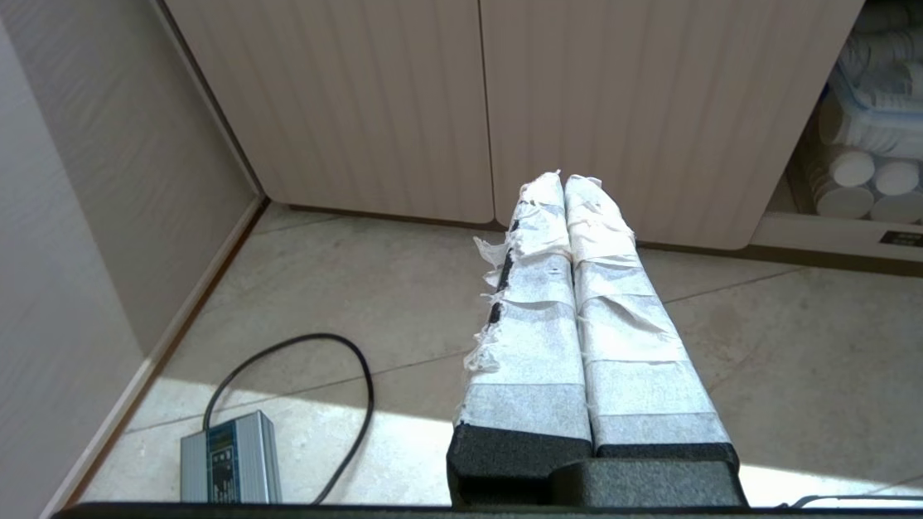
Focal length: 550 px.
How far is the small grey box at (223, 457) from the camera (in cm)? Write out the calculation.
Actual size ≈ 12.2 cm
Opposite edges: (181, 457), (276, 457)
Apparent size = 276 - 181 = 95 px
Depth = focal length * actual size / apparent size = 550 * 12.2 / 95 = 70.6 cm
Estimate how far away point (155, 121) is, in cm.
79.2
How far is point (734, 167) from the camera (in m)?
0.779
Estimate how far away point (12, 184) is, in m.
0.610
